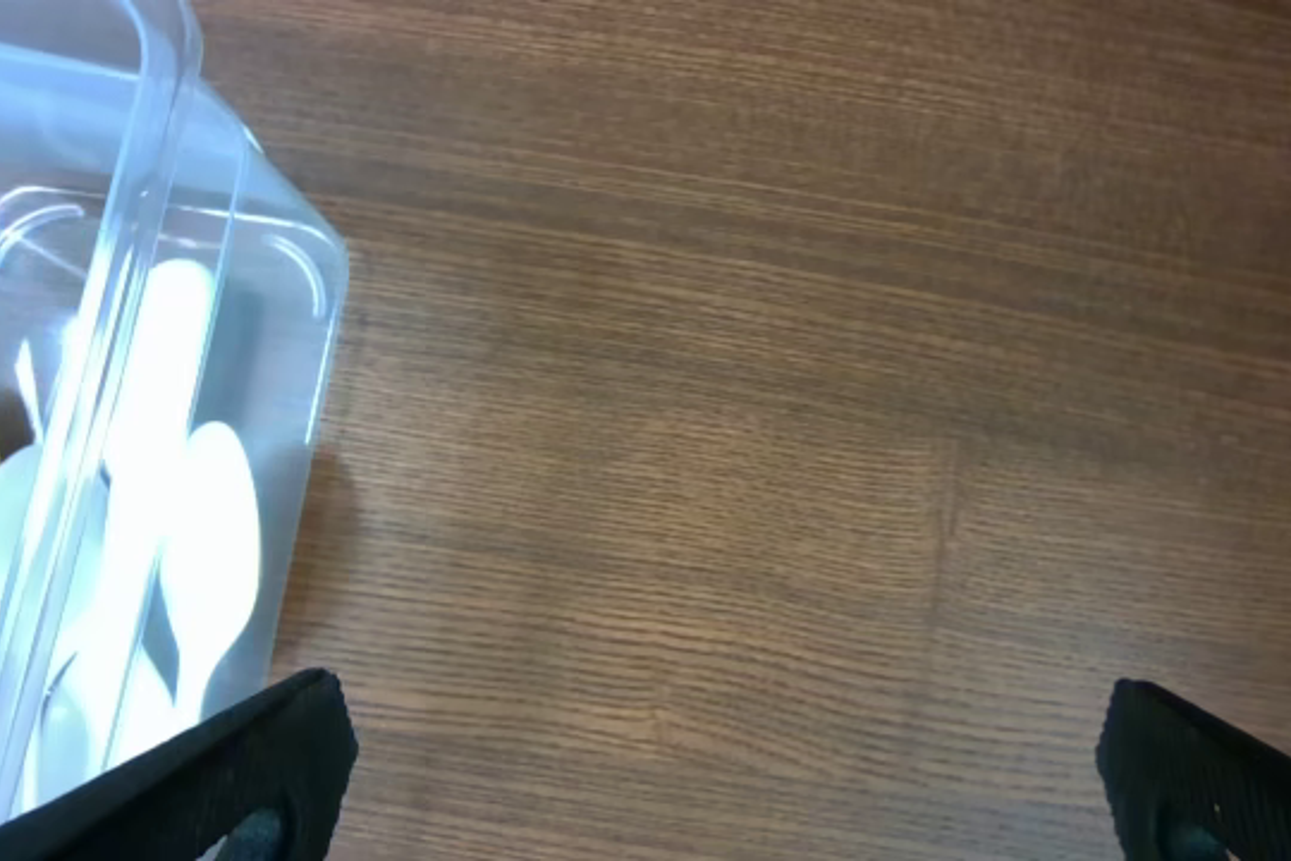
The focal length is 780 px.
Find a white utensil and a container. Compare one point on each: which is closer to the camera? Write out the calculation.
White utensil: pixel (209, 575), depth ≈ 19.9 cm
Container: pixel (127, 190), depth ≈ 13.1 cm
Comparison: 13.1 < 19.9
Closer to the camera: container
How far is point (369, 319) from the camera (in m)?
0.230
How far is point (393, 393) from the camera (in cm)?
22.7
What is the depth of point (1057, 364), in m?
0.239
